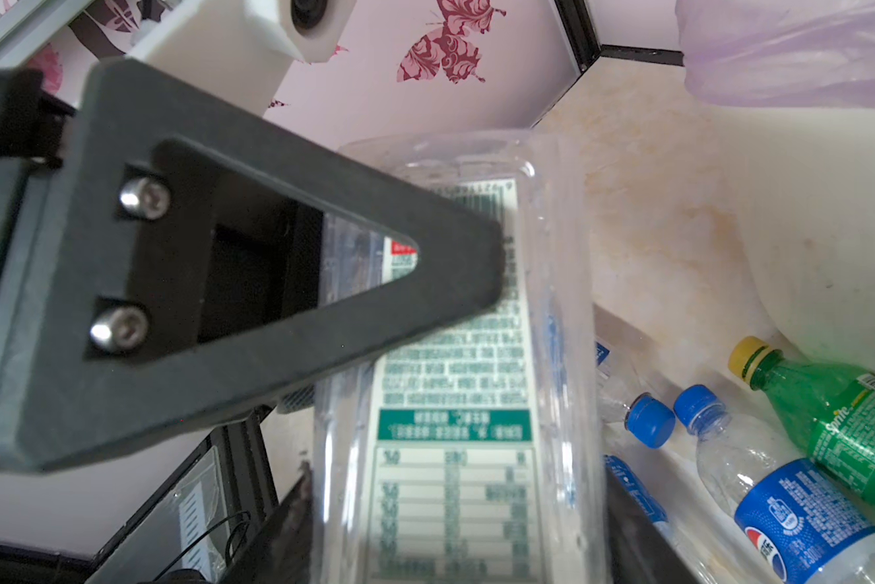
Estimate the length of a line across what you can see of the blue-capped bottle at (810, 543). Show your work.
Real span ~ 5.3 cm
Edges: (779, 577), (850, 502)
Span in pixels = sqrt((850 - 779)**2 + (577 - 502)**2) = 103 px
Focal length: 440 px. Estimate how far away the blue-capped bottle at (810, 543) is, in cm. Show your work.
Depth = focal length * real span / span in pixels = 440 * 5.3 / 103 = 22.6 cm
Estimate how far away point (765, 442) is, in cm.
27.5
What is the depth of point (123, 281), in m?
0.07
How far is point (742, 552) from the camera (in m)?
0.28
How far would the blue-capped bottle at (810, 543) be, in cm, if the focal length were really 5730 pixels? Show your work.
Depth = focal length * real span / span in pixels = 5730 * 5.3 / 103 = 294.8 cm
